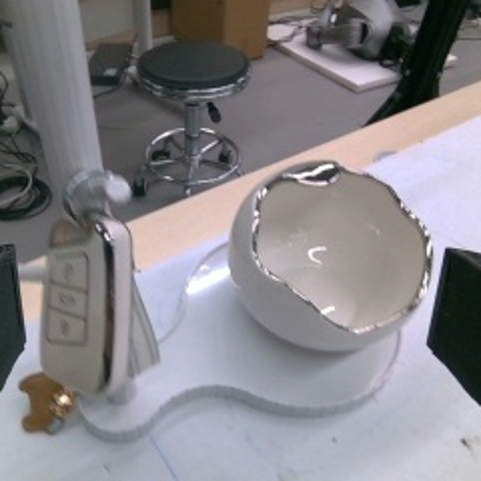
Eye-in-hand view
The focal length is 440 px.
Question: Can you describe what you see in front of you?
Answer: A car key hangs from a stand next to a cream bowl with a wavy silver rim on a white surface, with a wheeled stool on the floor behind.

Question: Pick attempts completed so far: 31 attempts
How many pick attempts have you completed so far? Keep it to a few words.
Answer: 31 attempts

Question: how wide the bowl seen at (333, 265) is? (Unit: centimeters) Roughly is fine.
Answer: Around 12 cm, I'd say.

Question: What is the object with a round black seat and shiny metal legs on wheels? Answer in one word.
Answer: Stool

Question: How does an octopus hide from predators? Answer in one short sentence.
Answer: It can change its colour and texture to blend in with its surroundings.

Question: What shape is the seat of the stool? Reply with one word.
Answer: Round

